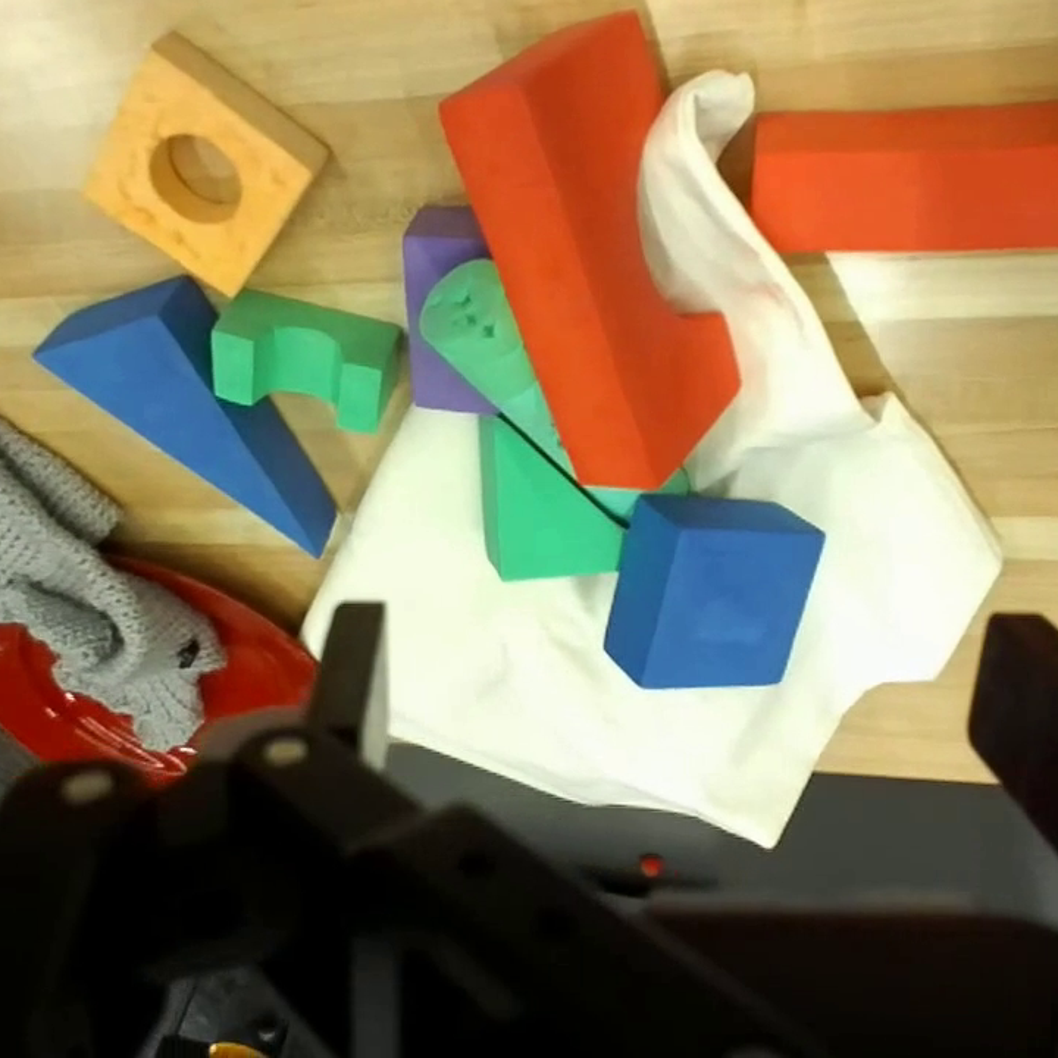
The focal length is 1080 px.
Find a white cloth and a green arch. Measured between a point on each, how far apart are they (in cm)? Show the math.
White cloth: pixel (487, 663), depth ≈ 56.7 cm
Green arch: pixel (301, 344), depth ≈ 48.5 cm
Offset in the image plane ≈ 17.5 cm
Depth offset = 56.7 - 48.5 = 8.2 cm
Distance = √(offset in the image plane² + depth offset²) = √(17.5² + 8.2²) = 19.3 cm
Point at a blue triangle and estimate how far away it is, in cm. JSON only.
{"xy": [177, 391], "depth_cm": 49.6}
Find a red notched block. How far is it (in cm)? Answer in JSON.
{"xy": [566, 235], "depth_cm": 34.8}
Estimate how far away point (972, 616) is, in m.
0.507
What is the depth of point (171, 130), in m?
0.427
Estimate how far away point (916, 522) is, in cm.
48.0
